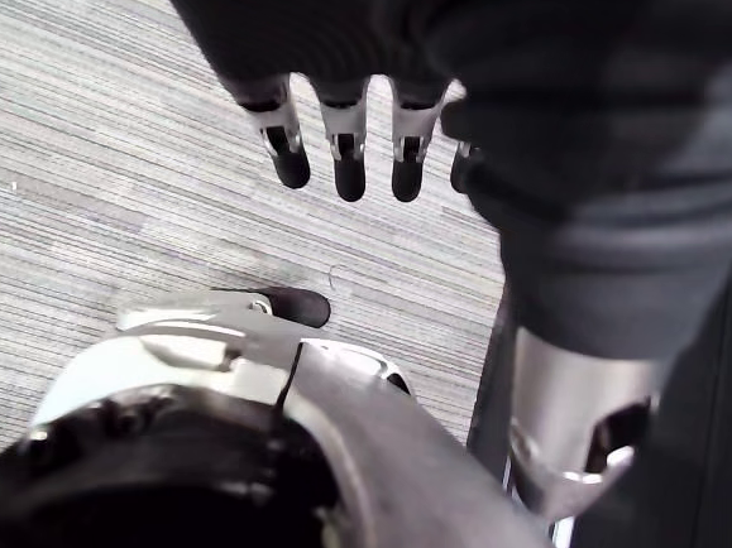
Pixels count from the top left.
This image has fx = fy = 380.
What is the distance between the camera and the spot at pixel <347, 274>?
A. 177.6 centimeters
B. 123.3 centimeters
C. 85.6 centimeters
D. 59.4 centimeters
D
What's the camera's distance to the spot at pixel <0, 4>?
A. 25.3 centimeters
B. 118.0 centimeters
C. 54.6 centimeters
C
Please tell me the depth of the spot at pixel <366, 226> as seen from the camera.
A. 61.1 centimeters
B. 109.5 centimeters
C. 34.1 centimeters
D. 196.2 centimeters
A
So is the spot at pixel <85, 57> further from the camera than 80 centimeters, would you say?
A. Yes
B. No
B
